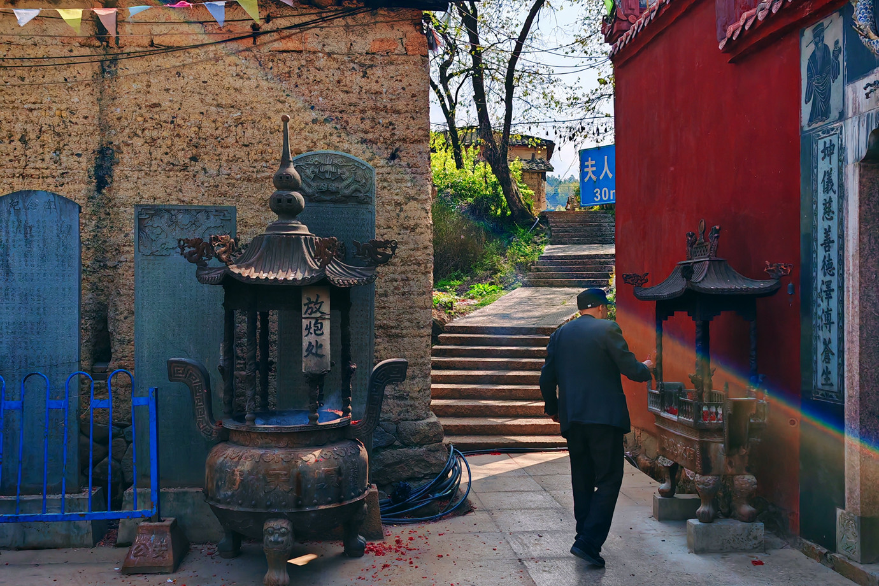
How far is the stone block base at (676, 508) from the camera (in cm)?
525.0
